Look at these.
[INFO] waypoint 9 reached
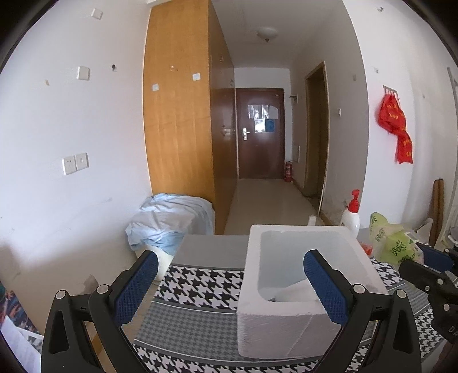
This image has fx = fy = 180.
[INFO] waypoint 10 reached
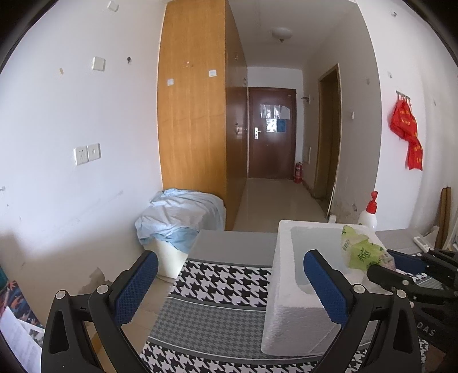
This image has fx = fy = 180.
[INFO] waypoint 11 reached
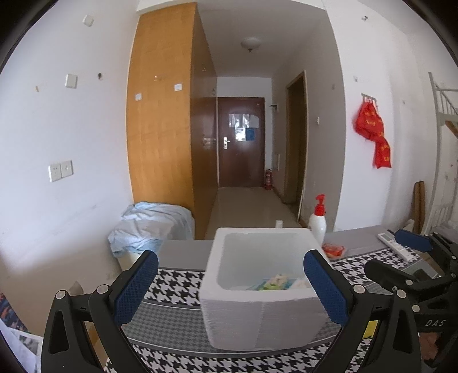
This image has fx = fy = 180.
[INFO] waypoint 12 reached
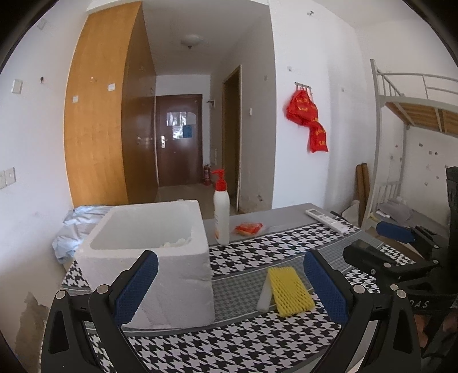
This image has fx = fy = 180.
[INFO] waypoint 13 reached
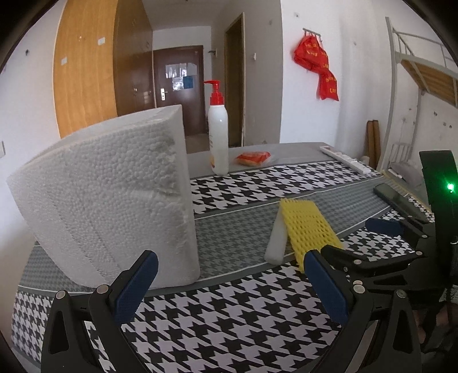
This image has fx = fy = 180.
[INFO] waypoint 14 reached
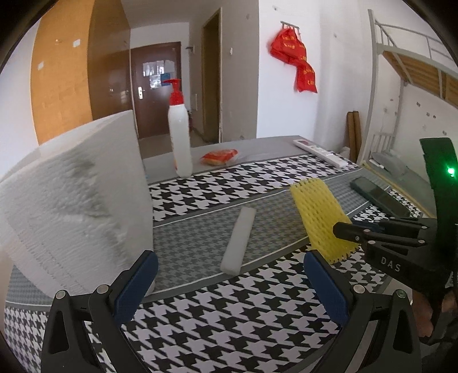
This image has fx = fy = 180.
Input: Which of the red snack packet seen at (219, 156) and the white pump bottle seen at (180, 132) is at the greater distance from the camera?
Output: red snack packet
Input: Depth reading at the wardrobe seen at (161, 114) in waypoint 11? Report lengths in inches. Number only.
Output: 48.1
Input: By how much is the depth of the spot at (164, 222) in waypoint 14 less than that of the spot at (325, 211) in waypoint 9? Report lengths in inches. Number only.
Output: 69.0
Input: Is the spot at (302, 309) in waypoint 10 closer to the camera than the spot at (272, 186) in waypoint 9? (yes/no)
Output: yes
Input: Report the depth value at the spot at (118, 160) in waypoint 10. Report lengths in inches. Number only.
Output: 36.7
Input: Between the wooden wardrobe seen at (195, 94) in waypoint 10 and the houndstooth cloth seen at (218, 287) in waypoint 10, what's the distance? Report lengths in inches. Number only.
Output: 52.3
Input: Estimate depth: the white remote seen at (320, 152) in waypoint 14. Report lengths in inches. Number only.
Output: 17.4
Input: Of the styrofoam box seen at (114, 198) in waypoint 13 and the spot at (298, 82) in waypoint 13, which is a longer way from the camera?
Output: spot at (298, 82) in waypoint 13
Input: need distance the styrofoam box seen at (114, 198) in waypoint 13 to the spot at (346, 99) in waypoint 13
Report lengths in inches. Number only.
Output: 80.1
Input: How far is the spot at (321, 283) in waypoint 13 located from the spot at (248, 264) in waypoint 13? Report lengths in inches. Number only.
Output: 4.7
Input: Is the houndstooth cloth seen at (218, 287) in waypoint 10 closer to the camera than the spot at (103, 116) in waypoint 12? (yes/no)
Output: yes
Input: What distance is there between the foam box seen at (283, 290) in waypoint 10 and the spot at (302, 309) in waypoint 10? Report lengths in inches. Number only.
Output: 1.1
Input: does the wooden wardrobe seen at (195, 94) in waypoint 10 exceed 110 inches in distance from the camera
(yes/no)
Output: no
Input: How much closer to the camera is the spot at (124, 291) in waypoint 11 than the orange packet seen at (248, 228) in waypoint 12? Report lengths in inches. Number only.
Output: 17.8
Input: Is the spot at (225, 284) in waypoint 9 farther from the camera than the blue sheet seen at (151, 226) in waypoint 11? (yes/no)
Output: no
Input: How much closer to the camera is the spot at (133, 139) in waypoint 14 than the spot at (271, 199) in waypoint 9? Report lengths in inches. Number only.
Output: 102.3
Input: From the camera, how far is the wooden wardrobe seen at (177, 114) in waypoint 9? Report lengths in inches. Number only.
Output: 48.4
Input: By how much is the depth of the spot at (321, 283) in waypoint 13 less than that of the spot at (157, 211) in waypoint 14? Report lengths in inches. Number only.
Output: 7.4
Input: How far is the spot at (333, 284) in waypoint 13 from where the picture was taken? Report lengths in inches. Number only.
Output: 2.7
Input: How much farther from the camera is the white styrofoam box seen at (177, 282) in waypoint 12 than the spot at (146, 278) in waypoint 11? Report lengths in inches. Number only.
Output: 4.0
